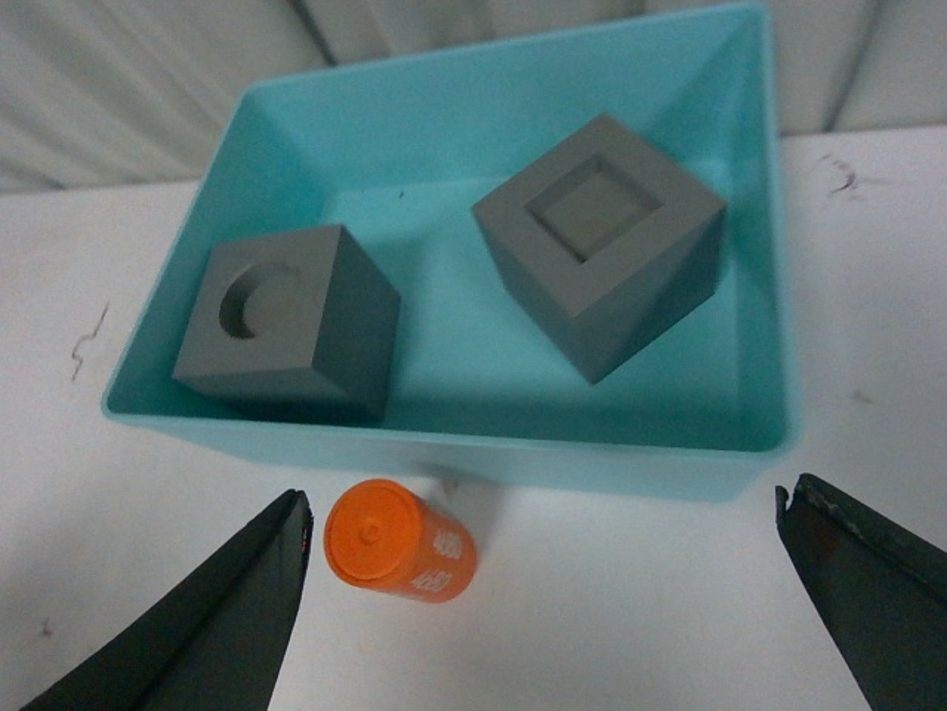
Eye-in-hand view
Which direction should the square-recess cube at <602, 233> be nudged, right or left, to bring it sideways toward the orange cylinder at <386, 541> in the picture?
left
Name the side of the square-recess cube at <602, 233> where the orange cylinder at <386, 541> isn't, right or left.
right
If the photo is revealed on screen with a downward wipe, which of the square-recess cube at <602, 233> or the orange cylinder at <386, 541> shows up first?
the square-recess cube
